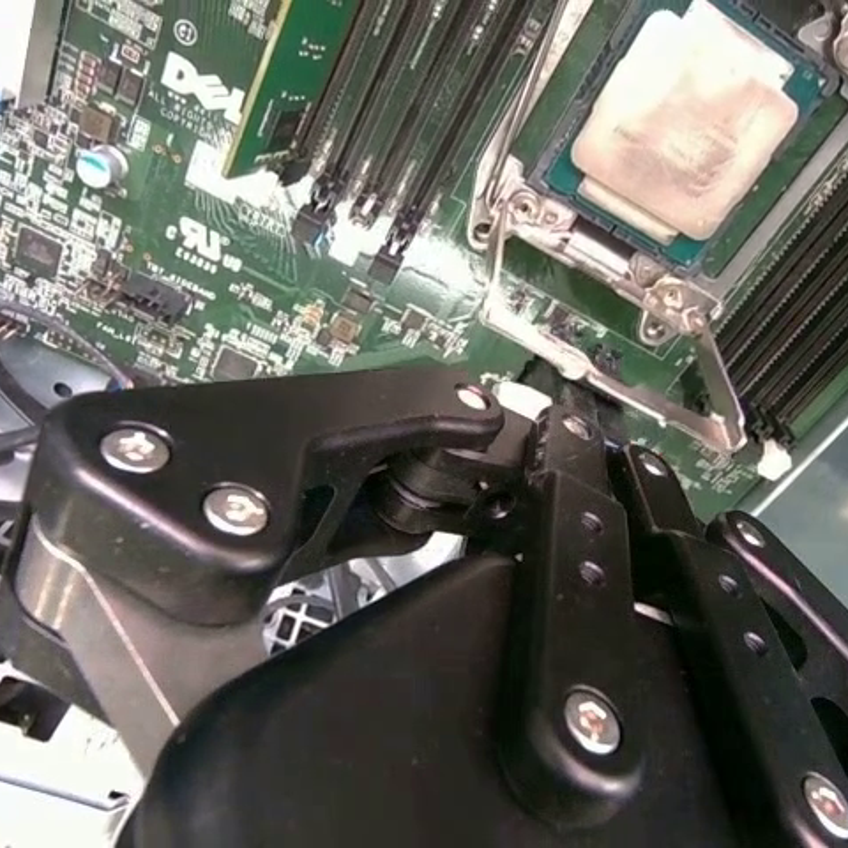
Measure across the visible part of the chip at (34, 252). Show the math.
Actual size ≈ 1.2 cm
Endpoints: (16, 246), (59, 261)
Apparent size = √((59 - 16)² + (261 - 246)²) = 46 px
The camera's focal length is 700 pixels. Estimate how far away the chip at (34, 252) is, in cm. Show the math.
Distance = focal length × actual size / apparent size = 700 × 1.2 / 46 = 18.3 cm
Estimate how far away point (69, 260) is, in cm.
19.0
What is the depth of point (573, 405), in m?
0.142
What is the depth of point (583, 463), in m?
0.119
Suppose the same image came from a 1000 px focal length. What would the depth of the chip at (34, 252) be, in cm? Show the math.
Distance = focal length × actual size / apparent size = 1000 × 1.2 / 46 = 26.1 cm
